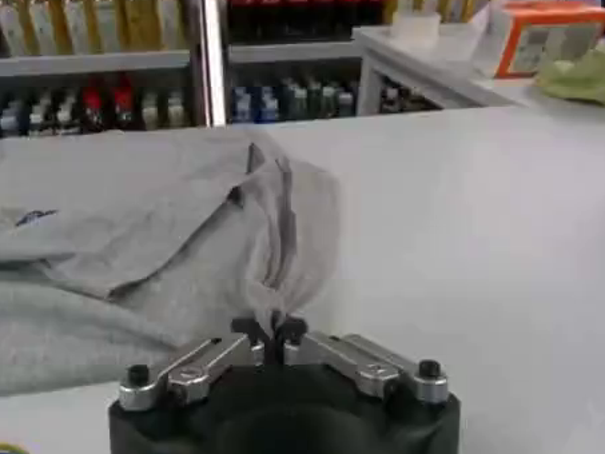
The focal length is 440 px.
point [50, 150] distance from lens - 381 millimeters
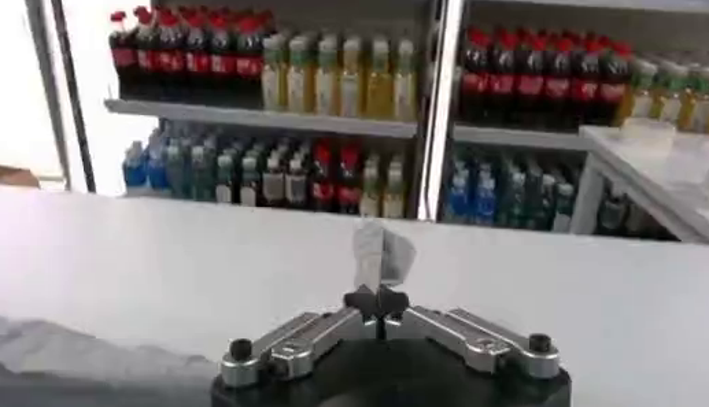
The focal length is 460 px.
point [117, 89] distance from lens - 1317 millimeters
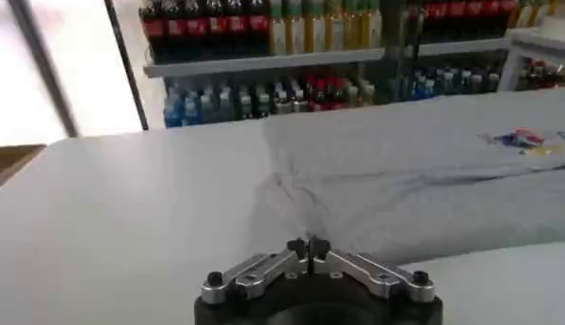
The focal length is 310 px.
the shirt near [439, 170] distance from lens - 314 millimeters
